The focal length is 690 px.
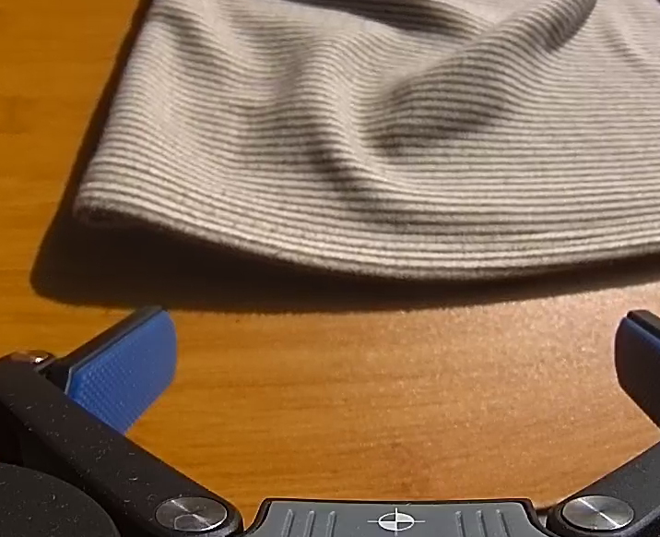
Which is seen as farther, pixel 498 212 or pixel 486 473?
pixel 498 212

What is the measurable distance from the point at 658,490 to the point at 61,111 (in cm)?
25.2

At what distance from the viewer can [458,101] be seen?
264 mm

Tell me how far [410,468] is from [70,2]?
25.4 cm

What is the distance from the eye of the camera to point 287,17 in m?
0.294

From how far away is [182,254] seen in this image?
228mm

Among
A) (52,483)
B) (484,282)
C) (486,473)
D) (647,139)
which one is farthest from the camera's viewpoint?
(647,139)

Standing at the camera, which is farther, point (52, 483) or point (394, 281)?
point (394, 281)

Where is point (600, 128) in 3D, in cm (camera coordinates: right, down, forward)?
(11.9, -5.9, 28.3)

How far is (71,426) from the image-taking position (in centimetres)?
8.3

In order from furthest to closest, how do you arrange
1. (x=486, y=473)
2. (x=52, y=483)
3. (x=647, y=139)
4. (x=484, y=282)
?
1. (x=647, y=139)
2. (x=484, y=282)
3. (x=486, y=473)
4. (x=52, y=483)

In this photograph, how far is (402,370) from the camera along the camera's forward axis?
215 millimetres

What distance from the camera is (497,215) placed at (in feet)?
0.800

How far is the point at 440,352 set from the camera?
0.723 feet

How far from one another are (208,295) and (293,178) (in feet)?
0.175

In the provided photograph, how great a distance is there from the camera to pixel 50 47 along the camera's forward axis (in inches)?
10.86

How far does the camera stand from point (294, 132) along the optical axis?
0.827 ft

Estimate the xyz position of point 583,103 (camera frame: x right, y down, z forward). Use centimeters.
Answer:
(11.5, -7.3, 29.2)

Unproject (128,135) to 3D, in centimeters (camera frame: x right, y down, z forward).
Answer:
(-7.1, -4.4, 23.1)

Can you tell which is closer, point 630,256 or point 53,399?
point 53,399

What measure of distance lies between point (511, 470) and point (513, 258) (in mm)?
75

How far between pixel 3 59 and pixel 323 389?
7.75 inches

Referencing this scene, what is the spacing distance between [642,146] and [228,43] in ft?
0.620
